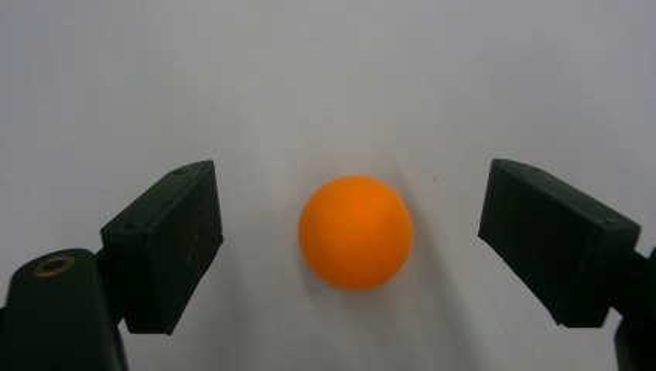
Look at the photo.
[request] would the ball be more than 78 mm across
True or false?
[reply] false
